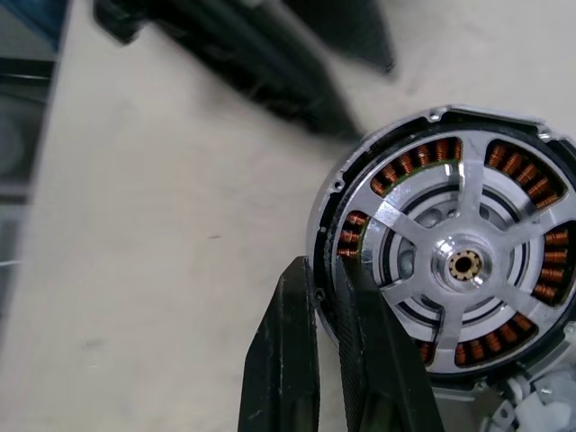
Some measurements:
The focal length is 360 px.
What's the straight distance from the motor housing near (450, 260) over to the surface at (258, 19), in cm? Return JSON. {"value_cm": 8.5}
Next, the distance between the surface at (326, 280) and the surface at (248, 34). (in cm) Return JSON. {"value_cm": 7.3}
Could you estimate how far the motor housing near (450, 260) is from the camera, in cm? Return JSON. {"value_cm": 9.1}
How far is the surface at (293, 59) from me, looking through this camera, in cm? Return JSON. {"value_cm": 10.6}
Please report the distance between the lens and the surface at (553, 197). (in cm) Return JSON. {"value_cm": 9.1}
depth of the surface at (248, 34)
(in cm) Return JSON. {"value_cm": 10.2}
